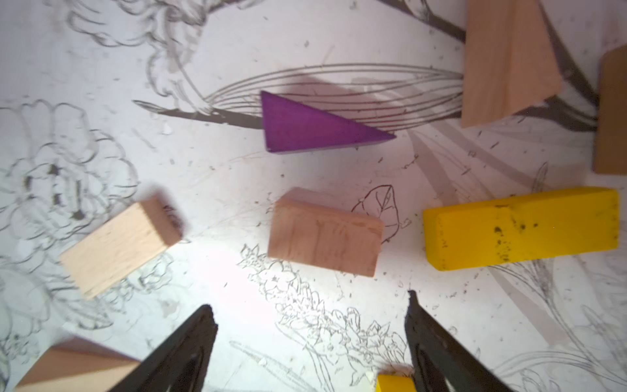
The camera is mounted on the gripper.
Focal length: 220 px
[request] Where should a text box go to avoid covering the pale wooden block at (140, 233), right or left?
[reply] right
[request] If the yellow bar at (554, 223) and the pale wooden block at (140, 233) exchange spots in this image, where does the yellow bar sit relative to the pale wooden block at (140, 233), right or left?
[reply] left
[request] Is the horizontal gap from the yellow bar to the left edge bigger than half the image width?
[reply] yes
